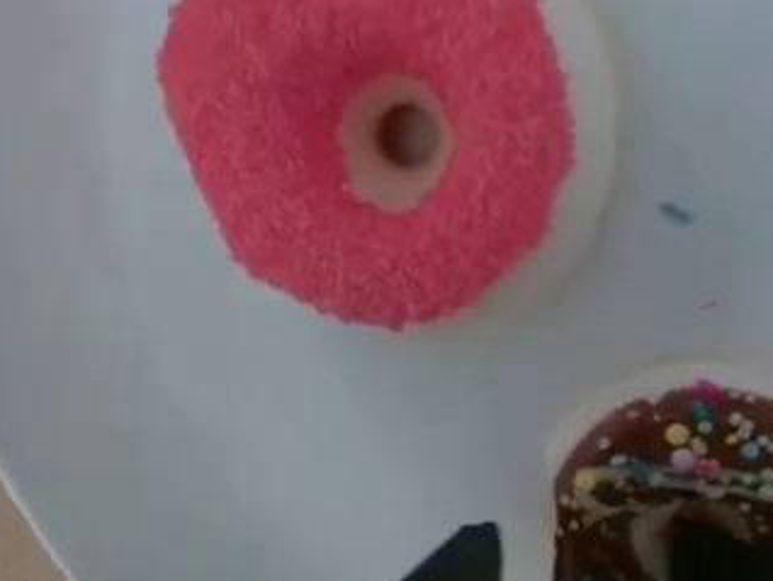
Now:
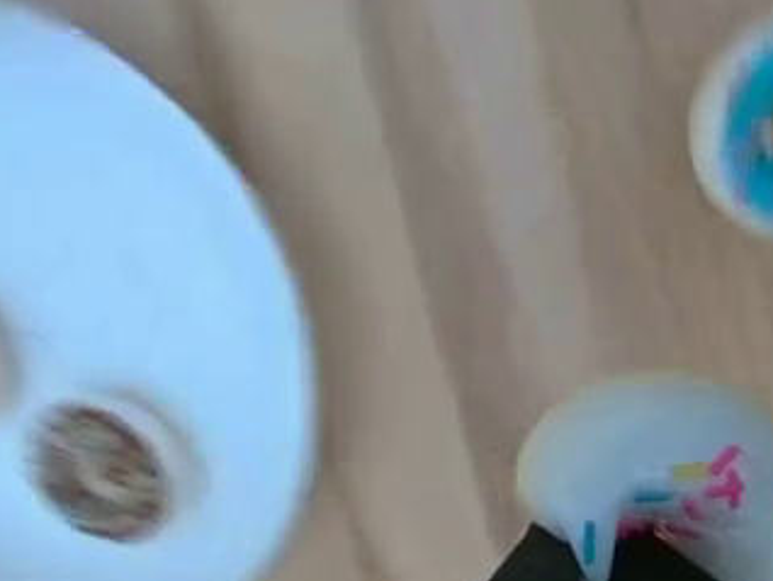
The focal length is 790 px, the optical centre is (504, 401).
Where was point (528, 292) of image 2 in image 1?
out of view
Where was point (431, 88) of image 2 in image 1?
out of view
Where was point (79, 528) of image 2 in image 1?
out of view
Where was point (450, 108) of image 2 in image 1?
out of view
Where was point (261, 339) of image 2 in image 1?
out of view
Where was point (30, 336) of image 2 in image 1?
[578, 257]
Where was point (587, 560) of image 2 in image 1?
on the gripper
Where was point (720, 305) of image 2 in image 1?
out of view
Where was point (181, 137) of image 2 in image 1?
out of view
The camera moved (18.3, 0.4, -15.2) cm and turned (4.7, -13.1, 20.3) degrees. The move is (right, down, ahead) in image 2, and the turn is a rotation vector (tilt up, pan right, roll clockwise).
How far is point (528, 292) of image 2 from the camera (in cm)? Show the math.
Match in image 1: out of view, so can't triangulate
Depth by eye ≈ 22.7 cm
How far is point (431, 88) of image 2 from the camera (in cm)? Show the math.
Match in image 1: out of view, so can't triangulate
Depth by eye ≈ 21.3 cm
